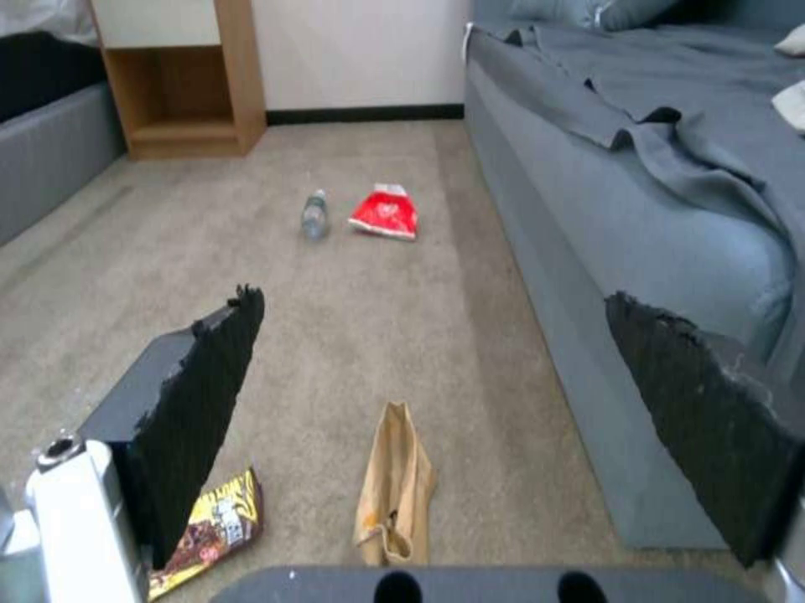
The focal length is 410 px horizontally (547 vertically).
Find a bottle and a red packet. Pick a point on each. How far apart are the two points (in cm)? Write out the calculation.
Bottle: pixel (314, 216), depth ≈ 96.1 cm
Red packet: pixel (386, 214), depth ≈ 98.8 cm
Difference across the image ≈ 16.8 cm
Depth difference = 98.8 - 96.1 = 2.7 cm
Total distance = √(difference across the image² + depth difference²) = √(16.8² + 2.7²) = 17.0 cm
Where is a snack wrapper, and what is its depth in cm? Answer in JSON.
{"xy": [225, 522], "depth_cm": 47.7}
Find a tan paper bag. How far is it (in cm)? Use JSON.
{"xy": [390, 537], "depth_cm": 41.2}
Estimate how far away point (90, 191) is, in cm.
124.2
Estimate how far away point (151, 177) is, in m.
1.315
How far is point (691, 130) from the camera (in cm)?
38.3
